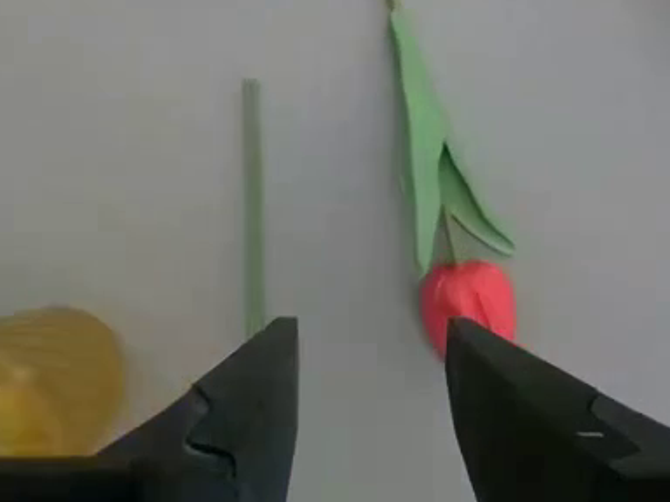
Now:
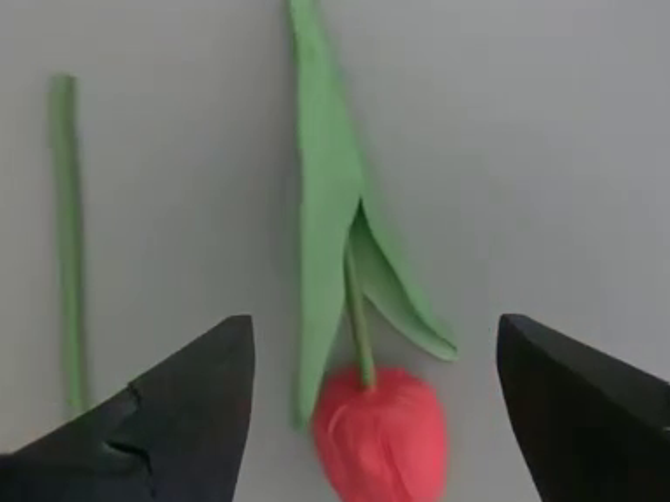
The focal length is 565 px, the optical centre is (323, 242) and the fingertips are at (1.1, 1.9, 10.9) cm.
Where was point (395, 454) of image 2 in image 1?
[482, 305]
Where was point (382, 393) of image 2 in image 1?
[468, 270]
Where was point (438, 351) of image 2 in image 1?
[503, 248]
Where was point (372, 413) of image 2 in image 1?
[464, 280]
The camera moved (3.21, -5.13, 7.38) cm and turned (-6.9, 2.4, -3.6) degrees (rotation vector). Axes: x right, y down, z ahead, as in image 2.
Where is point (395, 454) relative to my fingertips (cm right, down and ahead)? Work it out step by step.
In image 1: (482, 305)
Lens distortion: small
With the camera's turn undone = (482, 305) rotated by (6.9, -2.4, 3.6) degrees = (454, 245)
Shift in y = 245 - 454 = -209 px
Pixels from centre = 245 - 242 = 3 px
Depth = (focal length · move down - pixels from centre · move ahead) / shift = (565 · (-5.13) - 3 · 7.38) / (-209) = (-2898.45 - 22.14) / (-209) = -2920.59 / (-209) = 14.0 cm
Right of the camera = (x - centre x) · depth / focal length = (395 - 323) · 14.0 / 565 = 1.8 cm
Down from the camera = (y - centre y) · depth / focal length = (454 - 242) · 14.0 / 565 = 5.3 cm
Offset = (right, down, depth) - fingertips = (1.8, 5.3, 14.0) - (1.1, 1.9, 10.9) = (0.7, 3.4, 3.1) cm
Is that point where the fingertips would close? no
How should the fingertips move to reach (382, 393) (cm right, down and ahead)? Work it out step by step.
In image 1: (468, 270)
Lens distortion: small
With the camera's turn undone = (468, 270) rotated by (6.9, -2.4, 3.6) degrees = (443, 210)
Shift in y = 210 - 393 = -183 px
Pixels from centre = 210 - 242 = -32 px
Depth = (focal length · move down - pixels from centre · move ahead) / shift = (565 · (-5.13) - (-32) · 7.38) / (-183) = (-2898.45 - (-236.16)) / (-183) = -2662.29 / (-183) = 14.5 cm
Right of the camera = (x - centre x) · depth / focal length = (382 - 323) · 14.5 / 565 = 1.5 cm
Down from the camera = (y - centre y) · depth / focal length = (393 - 242) · 14.5 / 565 = 3.9 cm
Offset = (right, down, depth) - fingertips = (1.5, 3.9, 14.5) - (1.1, 1.9, 10.9) = (0.4, 2.0, 3.6) cm
Is that point where the fingertips would close? no
